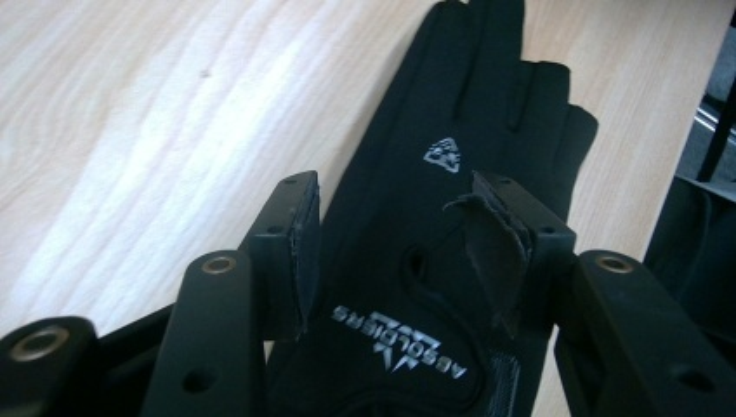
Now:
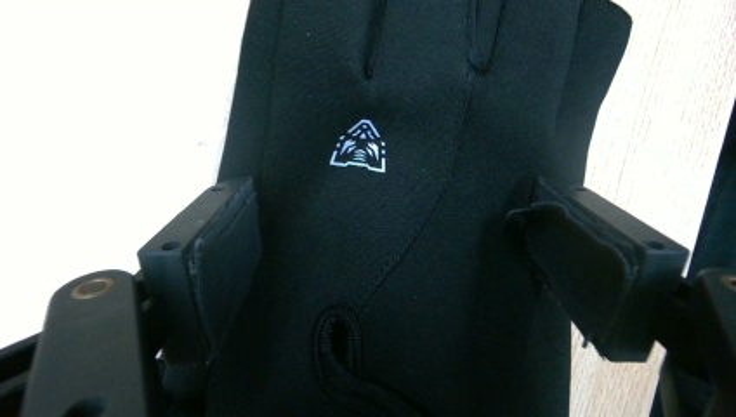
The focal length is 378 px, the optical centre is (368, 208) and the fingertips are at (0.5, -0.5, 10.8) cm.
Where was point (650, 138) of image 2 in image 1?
[611, 202]
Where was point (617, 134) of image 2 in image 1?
[590, 195]
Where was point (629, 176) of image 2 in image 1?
[596, 223]
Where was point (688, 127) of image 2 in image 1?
[635, 202]
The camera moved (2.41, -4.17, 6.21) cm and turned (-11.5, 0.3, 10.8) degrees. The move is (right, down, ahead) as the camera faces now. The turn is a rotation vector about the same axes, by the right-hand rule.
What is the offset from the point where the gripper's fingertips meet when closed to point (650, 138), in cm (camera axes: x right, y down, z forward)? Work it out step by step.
Same point in image 1: (611, 202)
Lens distortion: small
Corrected for the turn = (611, 202) rotated by (11.5, -0.3, -10.8) degrees = (604, 78)
Disparity in y = 78 - 138 = -60 px
Pixels from centre = 78 - 208 = -130 px
Depth = (focal length · move down - pixels from centre · move ahead) / disparity = (378 · (-4.17) - (-130) · 6.21) / (-60) = (-1576.26 - (-807.3)) / (-60) = -768.96 / (-60) = 12.8 cm
Right of the camera = (x - centre x) · depth / focal length = (650 - 368) · 12.8 / 378 = 9.5 cm
Down from the camera = (y - centre y) · depth / focal length = (138 - 208) · 12.8 / 378 = -2.4 cm
Offset = (right, down, depth) - fingertips = (9.5, -2.4, 12.8) - (0.5, -0.5, 10.8) = (9.0, -1.9, 2.0) cm
Between the fingers? no
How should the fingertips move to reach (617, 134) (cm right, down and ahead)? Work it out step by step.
Same point in image 1: (590, 195)
Lens distortion: small
Corrected for the turn = (590, 195) rotated by (11.5, -0.3, -10.8) degrees = (582, 75)
Disparity in y = 75 - 134 = -59 px
Pixels from centre = 75 - 208 = -133 px
Depth = (focal length · move down - pixels from centre · move ahead) / disparity = (378 · (-4.17) - (-133) · 6.21) / (-59) = (-1576.26 - (-825.93)) / (-59) = -750.33 / (-59) = 12.7 cm
Right of the camera = (x - centre x) · depth / focal length = (617 - 368) · 12.7 / 378 = 8.4 cm
Down from the camera = (y - centre y) · depth / focal length = (134 - 208) · 12.7 / 378 = -2.5 cm
Offset = (right, down, depth) - fingertips = (8.4, -2.5, 12.7) - (0.5, -0.5, 10.8) = (7.9, -2.0, 1.9) cm
Between the fingers? no
